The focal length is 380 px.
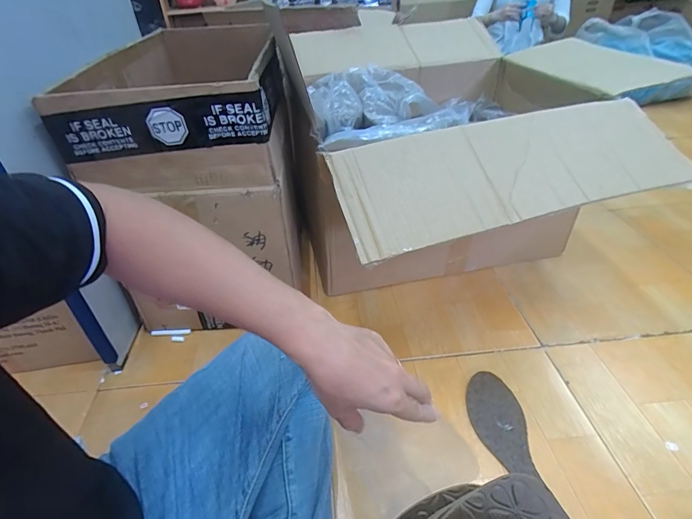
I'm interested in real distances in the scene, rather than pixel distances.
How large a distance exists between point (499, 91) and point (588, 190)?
54.9cm

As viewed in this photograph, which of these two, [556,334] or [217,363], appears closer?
[217,363]

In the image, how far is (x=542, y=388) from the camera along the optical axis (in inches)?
25.63

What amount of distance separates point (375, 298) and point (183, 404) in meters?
0.438

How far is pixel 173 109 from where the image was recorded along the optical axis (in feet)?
1.585

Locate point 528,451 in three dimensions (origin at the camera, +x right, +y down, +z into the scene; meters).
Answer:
(0.260, 0.275, 0.570)

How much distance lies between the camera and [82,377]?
68.9 centimetres

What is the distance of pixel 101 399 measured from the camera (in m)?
0.648

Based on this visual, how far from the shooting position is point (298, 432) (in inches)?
19.57

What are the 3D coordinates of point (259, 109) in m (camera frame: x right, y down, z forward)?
(-0.115, -0.200, 0.492)

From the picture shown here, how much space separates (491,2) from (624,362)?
6.301 ft

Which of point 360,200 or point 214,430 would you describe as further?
point 360,200

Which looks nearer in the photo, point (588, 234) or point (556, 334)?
point (556, 334)

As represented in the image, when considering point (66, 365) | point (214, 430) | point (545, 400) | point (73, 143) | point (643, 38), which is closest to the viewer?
point (214, 430)

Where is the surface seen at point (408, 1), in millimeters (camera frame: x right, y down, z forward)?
(347, -1437, 2077)

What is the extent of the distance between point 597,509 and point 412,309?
15.41 inches

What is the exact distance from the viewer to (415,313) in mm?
774

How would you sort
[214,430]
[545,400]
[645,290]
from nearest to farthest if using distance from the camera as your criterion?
[214,430]
[545,400]
[645,290]

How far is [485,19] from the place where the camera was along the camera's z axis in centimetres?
185.5

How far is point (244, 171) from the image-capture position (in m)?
0.549

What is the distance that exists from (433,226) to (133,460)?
0.460m

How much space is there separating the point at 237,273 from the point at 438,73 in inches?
33.84

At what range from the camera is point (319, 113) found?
0.715 meters
